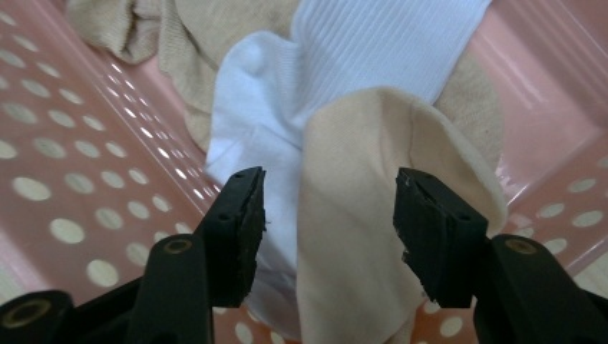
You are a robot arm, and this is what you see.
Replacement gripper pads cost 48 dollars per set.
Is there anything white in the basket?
Yes, there is a white sock in the basket.
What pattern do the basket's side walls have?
rows of round holes
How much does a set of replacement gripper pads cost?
48 dollars
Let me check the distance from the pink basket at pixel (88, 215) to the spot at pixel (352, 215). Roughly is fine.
I'd say 9 centimeters.
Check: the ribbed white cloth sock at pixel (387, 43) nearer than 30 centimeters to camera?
yep
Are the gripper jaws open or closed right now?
open
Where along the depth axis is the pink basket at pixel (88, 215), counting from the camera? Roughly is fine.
The depth is 9 centimeters.
